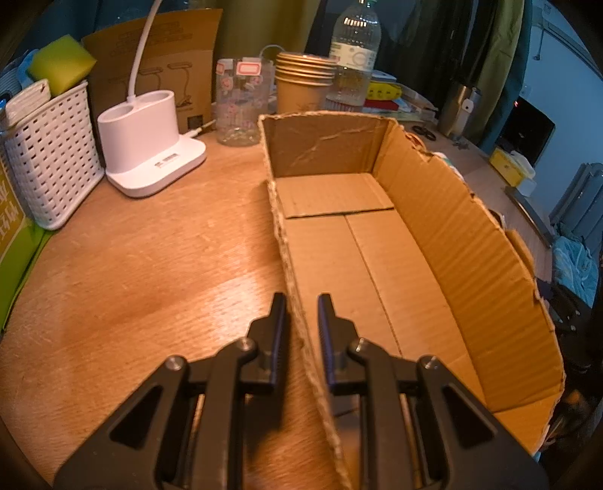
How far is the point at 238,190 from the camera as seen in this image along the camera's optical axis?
7.77 inches

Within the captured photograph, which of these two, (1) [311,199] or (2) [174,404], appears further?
(1) [311,199]

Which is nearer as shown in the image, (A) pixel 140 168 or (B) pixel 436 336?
(B) pixel 436 336

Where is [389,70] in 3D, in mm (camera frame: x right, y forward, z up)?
(416, 776, 792)

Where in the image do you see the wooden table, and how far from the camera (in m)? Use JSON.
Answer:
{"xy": [150, 264], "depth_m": 0.136}

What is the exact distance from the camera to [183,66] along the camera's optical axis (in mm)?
184

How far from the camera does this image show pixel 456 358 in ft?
0.381

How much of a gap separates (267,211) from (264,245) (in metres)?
0.036

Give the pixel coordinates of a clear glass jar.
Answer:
(241, 109)

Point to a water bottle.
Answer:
(354, 57)

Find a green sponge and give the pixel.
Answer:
(62,64)

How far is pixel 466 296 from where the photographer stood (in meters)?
0.125

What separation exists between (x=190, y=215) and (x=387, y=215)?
16.6 cm

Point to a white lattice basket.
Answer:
(52, 158)

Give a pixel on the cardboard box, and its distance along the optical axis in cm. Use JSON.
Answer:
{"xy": [452, 241], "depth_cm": 13.7}

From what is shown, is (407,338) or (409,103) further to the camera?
(409,103)

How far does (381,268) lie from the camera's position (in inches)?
6.20

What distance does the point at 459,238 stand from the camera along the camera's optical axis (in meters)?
0.131

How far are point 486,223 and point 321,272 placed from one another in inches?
4.49

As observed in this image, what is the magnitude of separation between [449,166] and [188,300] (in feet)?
0.642

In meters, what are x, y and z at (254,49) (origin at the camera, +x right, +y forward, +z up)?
(-0.076, 0.285, 0.332)

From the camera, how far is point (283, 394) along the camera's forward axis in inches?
4.03

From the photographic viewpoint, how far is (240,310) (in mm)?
129
